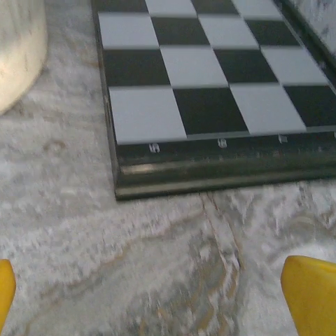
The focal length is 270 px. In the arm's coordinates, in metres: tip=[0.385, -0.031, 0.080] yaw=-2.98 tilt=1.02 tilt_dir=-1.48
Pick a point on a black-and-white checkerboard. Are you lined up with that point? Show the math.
Black-and-white checkerboard: pixel (215, 77)
Spot straight below the gripper: (134, 298)
Gap right in the image ≈ 0.050 m
Gap up in the image ≈ 0.130 m
Image right, in the arm's axes = (cos(yaw), sin(yaw)) = (cos(-2.98), sin(-2.98)) = (-0.987, -0.161)
Image up, in the arm's axes = (-sin(yaw), cos(yaw)) = (0.161, -0.987)
Move = gap right × image right + gap up × image up = 0.050 × (-0.987, -0.161) + 0.130 × (0.161, -0.987) = (-0.028, -0.136) m
Target = tip + move = (0.385, -0.031) + (-0.028, -0.136) = (0.357, -0.167) m
Distance to move = √((-0.028)² + (-0.136)²) = 0.139 m
Lined up (within 0.02 m)? 0.139 ≥ 0.02, so no
